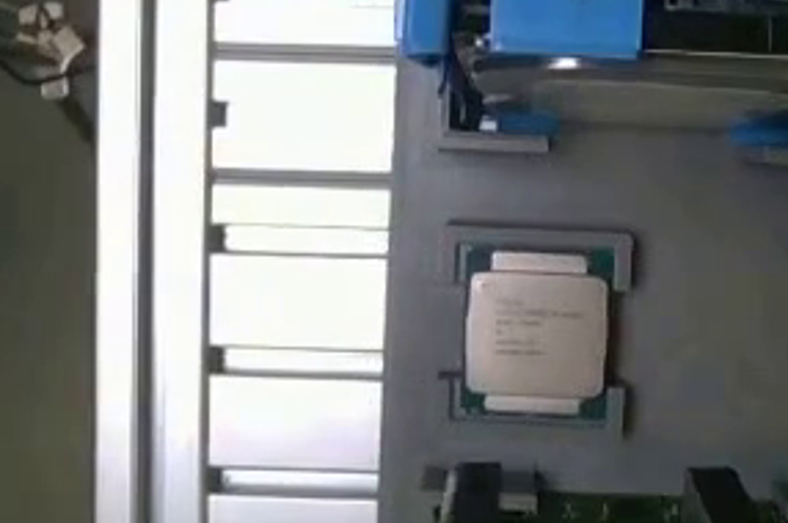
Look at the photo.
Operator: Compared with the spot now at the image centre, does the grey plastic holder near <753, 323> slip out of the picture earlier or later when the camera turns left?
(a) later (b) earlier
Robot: (b)
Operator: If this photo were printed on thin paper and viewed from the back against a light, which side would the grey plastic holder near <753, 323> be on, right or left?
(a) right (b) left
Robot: (b)
